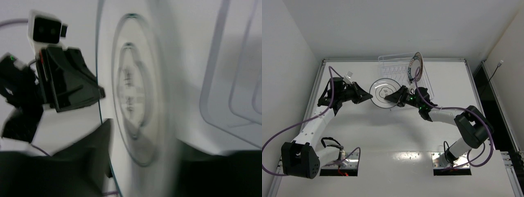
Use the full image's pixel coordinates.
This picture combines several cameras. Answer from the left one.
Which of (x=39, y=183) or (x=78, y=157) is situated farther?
(x=78, y=157)

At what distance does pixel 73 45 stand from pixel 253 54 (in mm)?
615

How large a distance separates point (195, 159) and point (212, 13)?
34.7 cm

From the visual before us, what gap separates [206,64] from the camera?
32.6 centimetres

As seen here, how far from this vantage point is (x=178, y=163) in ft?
0.256

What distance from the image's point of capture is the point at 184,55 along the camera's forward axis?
1.306ft

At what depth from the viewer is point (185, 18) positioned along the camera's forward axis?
403mm

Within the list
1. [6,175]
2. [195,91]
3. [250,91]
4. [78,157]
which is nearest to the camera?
[6,175]

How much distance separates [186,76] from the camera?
389 millimetres

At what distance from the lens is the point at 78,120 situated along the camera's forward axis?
0.768 meters

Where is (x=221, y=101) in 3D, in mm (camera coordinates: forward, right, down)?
(285, 155, 2)

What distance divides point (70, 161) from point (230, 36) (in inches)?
12.31

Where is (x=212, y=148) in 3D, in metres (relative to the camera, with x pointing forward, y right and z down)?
(0.296, 0.146, 0.089)

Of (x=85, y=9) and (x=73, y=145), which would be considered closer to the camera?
(x=73, y=145)

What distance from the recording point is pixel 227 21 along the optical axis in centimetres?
28.0

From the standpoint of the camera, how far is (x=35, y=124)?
317mm

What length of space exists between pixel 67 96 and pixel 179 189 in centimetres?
20.9

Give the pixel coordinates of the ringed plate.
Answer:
(135, 102)
